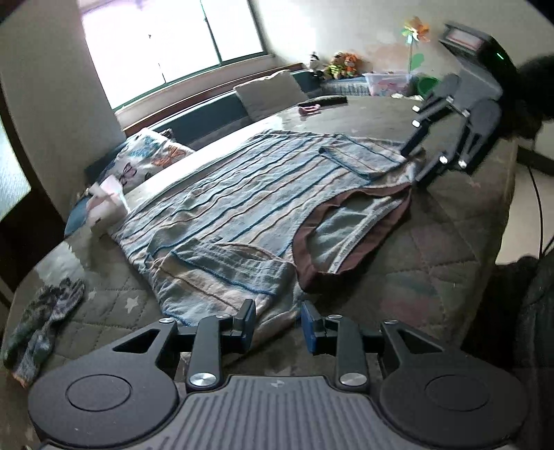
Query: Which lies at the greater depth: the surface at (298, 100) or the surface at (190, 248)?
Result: the surface at (298, 100)
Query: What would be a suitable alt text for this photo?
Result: A striped shirt with a brown collar lies spread out in front of a black robot gripper, with another robot arm at the right.
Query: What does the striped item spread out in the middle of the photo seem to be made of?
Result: It seems to be made of soft woven fabric.
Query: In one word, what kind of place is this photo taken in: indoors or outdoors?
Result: Indoors
